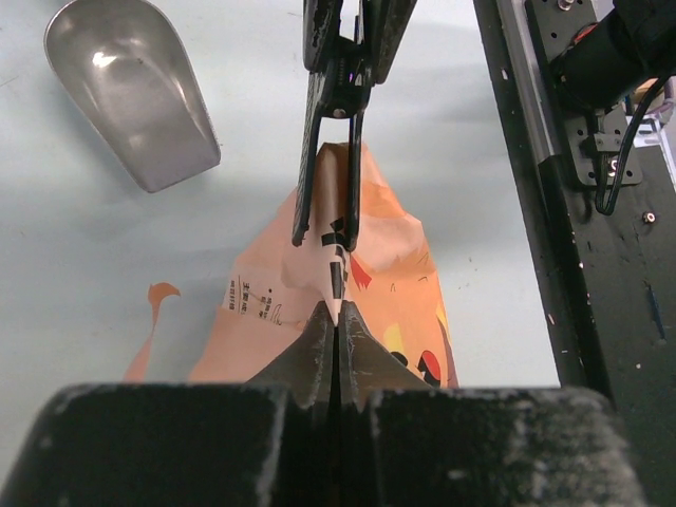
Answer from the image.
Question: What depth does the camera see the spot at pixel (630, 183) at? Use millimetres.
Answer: approx. 361 millimetres

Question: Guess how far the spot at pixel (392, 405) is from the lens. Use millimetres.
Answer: approx. 34 millimetres

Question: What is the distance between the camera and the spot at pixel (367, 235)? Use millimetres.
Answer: approx. 183 millimetres

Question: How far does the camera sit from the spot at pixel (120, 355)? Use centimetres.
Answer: approx. 26.0 centimetres

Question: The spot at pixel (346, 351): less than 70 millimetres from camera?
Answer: no

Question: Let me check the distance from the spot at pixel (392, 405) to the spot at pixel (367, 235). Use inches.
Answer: approx. 6.0 inches

